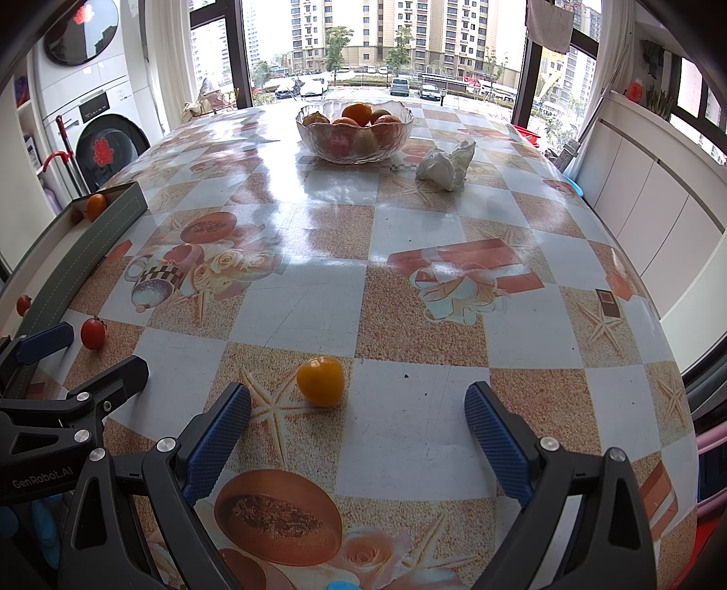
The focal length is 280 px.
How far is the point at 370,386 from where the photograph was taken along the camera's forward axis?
0.12 m

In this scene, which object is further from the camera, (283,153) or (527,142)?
(527,142)

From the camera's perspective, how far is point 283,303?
14.7 cm

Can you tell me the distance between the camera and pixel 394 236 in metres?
0.18

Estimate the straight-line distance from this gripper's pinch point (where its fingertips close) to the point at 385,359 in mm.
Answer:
19

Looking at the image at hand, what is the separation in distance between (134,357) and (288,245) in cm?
11.7

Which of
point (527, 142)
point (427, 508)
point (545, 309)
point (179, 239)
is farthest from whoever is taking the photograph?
point (527, 142)

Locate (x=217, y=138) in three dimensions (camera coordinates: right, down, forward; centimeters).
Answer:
(-22.9, -28.3, 35.5)

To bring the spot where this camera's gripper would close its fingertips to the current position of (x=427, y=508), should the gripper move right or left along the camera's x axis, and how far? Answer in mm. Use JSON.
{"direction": "right", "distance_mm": 26}

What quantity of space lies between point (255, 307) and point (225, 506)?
0.335ft

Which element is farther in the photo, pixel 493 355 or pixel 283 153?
pixel 283 153

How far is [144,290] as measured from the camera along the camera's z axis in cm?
15.6

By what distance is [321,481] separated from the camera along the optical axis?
9.4 cm

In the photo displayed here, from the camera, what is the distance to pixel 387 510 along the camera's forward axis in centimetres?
8.6

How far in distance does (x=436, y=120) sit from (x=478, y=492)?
1.598 feet

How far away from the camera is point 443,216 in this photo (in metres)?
0.20

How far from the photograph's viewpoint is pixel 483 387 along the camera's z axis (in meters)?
0.10

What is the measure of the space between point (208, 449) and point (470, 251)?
17.9cm

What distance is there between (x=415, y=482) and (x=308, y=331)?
0.281ft

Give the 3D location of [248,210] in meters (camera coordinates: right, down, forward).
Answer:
(-0.087, -0.081, 0.205)

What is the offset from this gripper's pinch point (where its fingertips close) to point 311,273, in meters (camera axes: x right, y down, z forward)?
(-0.027, -0.058, 0.030)

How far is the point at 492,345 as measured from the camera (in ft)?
0.43

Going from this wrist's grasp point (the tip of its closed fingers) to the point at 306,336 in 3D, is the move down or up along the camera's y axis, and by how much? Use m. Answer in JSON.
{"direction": "up", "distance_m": 0.024}

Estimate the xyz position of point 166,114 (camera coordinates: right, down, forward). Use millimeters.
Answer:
(-1142, -1183, 1073)

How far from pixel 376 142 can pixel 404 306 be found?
16.8 cm

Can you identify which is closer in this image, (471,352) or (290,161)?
(471,352)

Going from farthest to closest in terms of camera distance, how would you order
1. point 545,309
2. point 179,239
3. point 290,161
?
point 290,161
point 179,239
point 545,309
